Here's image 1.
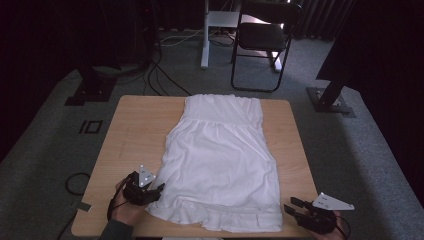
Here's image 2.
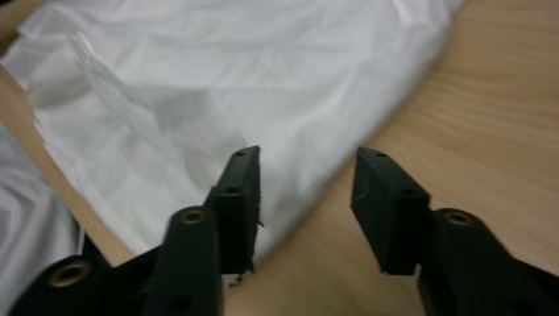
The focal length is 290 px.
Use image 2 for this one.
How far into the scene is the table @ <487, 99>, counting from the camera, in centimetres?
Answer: 19.1
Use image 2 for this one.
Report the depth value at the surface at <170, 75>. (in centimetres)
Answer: 26.5
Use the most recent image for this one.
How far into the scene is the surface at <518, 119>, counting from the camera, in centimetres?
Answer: 17.7
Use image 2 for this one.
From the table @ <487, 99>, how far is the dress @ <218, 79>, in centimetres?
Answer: 20.5
